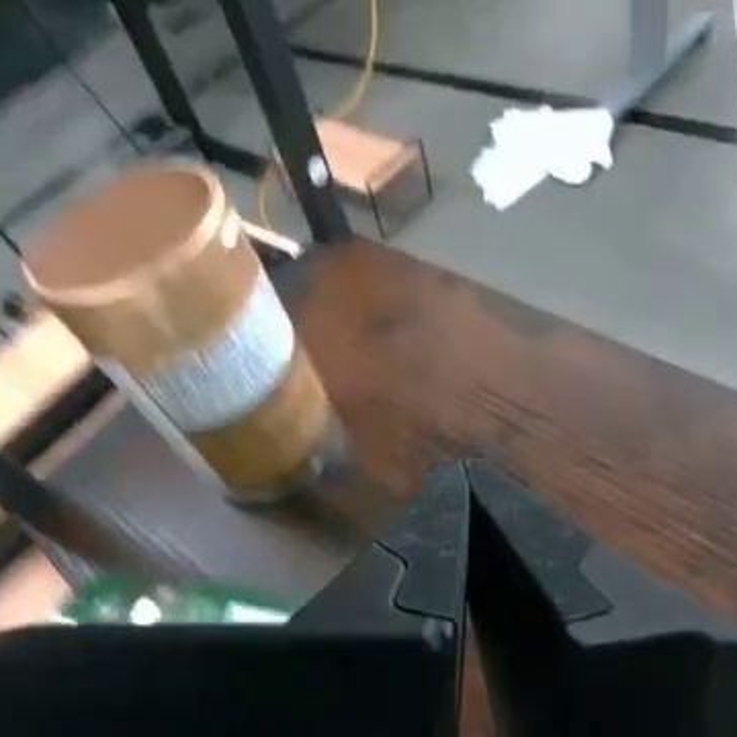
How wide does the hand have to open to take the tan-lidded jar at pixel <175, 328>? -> 5.3 centimetres
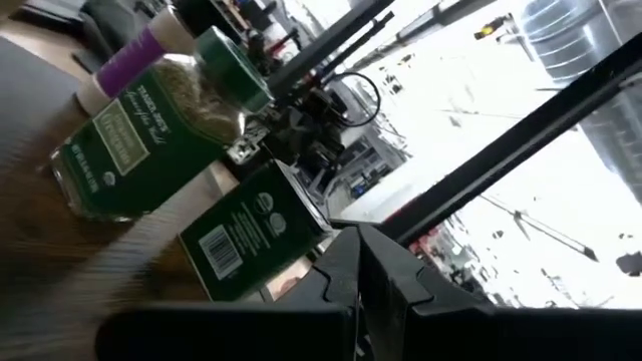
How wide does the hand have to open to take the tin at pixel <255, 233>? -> 5.8 centimetres
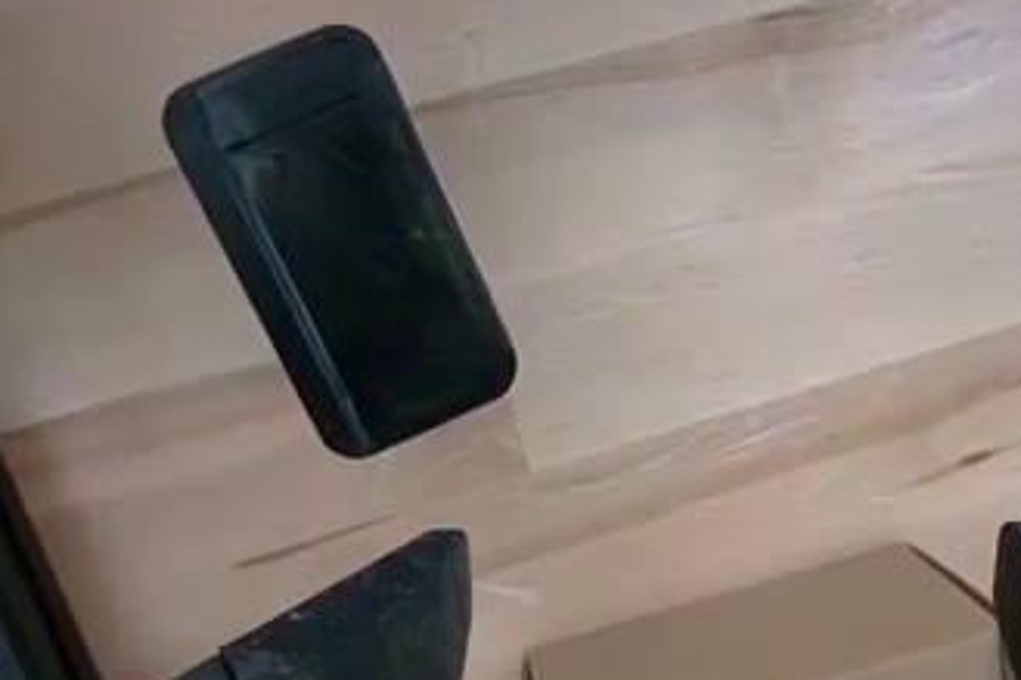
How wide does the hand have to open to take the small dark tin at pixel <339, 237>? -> 3.1 centimetres
